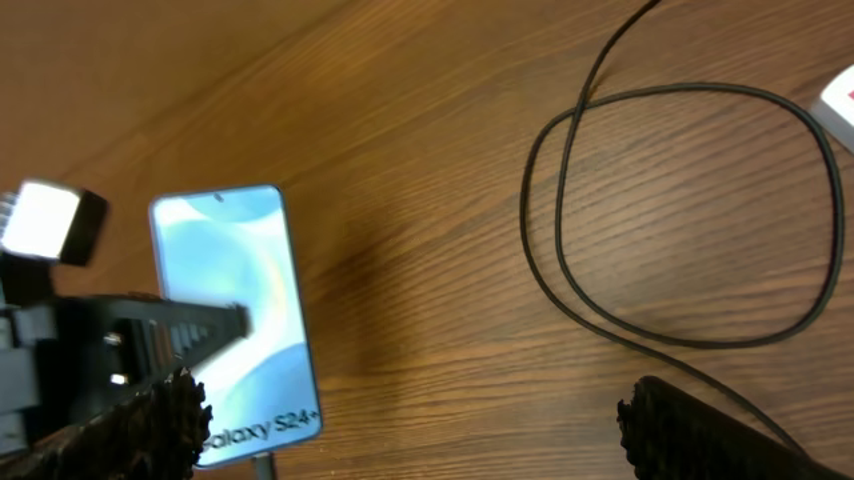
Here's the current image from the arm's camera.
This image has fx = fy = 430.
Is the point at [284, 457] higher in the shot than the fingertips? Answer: No.
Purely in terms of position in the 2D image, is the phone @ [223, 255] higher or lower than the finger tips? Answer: In the 2D image, the phone @ [223, 255] appears higher than the finger tips.
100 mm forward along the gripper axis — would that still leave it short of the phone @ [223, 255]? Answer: Yes
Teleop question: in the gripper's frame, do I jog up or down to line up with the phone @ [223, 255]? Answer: Go down.
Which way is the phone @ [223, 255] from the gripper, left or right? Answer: Confirmed: left.
